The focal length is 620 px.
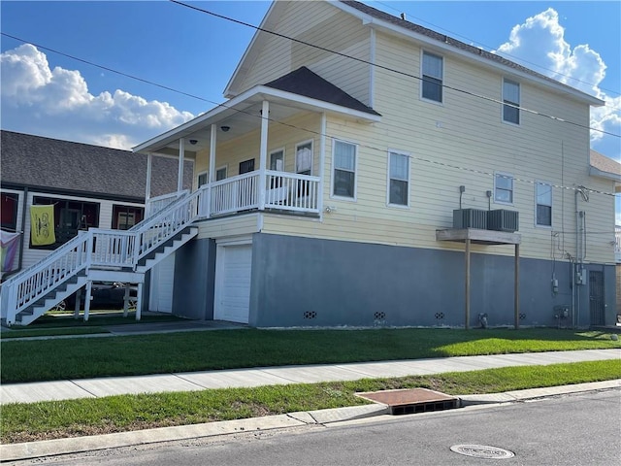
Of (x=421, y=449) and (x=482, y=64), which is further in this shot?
(x=482, y=64)

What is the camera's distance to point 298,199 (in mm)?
16594

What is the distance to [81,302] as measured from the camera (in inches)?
994

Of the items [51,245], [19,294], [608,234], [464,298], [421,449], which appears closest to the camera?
[421,449]

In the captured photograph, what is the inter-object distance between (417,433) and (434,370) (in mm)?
4082

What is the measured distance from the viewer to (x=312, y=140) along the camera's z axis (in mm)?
17297

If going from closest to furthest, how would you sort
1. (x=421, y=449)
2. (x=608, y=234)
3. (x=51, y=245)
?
1. (x=421, y=449)
2. (x=608, y=234)
3. (x=51, y=245)

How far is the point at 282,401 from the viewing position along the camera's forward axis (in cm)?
828

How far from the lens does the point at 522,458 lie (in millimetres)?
6109

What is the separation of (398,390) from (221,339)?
4610 millimetres

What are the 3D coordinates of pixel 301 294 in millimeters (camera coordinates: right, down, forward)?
(-237, 1584, 16062)

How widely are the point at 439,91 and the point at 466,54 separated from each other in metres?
1.44

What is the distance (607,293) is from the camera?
80.2 ft

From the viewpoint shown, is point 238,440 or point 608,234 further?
point 608,234

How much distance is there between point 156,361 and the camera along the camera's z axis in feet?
33.6

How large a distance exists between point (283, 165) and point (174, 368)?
32.1 ft

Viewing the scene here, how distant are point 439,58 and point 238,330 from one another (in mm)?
10879

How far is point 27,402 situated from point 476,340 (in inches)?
436

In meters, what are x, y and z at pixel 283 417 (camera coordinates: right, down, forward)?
(-0.33, 2.29, 7.75)

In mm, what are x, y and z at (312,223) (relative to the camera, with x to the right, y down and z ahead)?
(63, -241, 16344)

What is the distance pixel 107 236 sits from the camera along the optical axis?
16.8m

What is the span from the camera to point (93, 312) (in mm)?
22734
